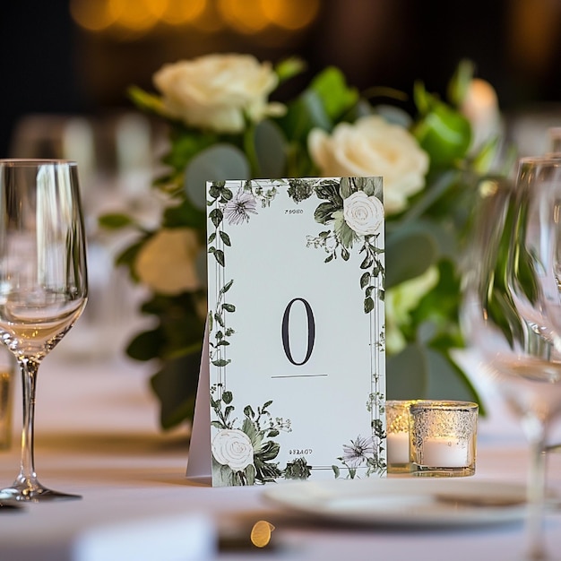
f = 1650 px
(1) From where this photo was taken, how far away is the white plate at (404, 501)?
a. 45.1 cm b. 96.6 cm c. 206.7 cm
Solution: b.
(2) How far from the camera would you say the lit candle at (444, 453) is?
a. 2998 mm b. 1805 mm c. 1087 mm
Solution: c.
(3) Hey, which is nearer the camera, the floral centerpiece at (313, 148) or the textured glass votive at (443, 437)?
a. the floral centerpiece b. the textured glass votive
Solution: b.
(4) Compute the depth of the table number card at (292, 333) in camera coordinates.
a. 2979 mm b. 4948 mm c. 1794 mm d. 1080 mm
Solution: d.
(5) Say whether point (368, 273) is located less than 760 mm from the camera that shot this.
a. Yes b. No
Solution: b.
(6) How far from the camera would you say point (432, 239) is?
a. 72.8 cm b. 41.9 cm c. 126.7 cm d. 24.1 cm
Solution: c.
